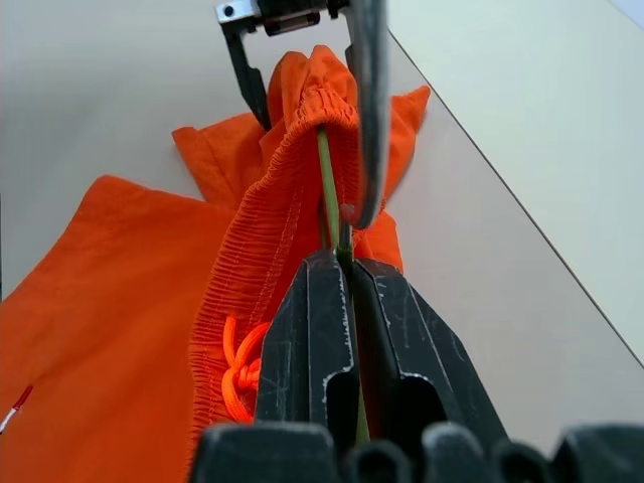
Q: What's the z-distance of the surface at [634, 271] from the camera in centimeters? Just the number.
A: 27.6
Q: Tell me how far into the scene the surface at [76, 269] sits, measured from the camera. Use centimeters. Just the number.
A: 24.6
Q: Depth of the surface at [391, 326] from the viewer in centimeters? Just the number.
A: 6.5
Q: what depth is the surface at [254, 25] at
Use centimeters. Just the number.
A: 22.6
